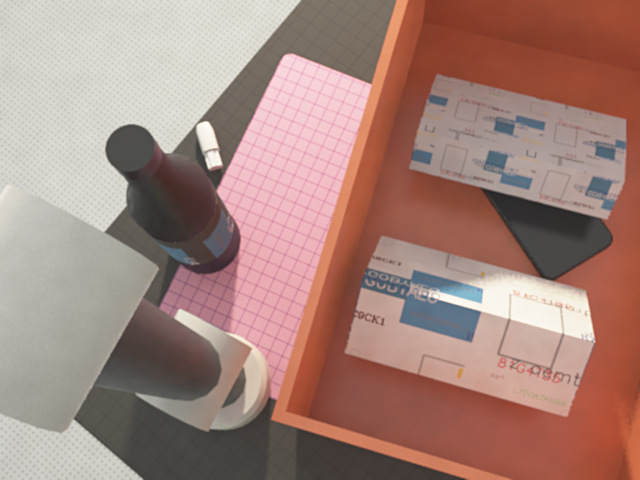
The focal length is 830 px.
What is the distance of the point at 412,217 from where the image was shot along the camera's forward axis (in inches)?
27.92

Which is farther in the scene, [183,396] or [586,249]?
[586,249]

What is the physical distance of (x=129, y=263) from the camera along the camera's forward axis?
0.268 meters

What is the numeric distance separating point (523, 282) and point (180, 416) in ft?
0.914

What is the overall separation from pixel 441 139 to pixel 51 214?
0.431 metres

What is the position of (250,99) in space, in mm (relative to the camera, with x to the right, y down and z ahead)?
(-62, -126, 748)

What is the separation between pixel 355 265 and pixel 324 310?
128 millimetres

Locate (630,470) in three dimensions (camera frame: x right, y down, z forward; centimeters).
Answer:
(23.2, 17.2, 62.3)

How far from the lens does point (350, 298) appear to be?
0.696m

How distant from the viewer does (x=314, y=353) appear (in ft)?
1.939

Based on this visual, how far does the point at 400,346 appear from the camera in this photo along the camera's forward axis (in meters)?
0.603

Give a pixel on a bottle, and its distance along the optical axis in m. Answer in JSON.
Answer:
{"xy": [174, 201], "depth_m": 0.552}

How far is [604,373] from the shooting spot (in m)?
0.668

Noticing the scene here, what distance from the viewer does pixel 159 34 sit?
1.783 m

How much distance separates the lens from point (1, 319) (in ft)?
0.825

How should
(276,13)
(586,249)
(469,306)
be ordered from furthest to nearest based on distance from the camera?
(276,13)
(586,249)
(469,306)

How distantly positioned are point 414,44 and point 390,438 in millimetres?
336

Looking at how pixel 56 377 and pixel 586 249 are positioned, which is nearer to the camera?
pixel 56 377
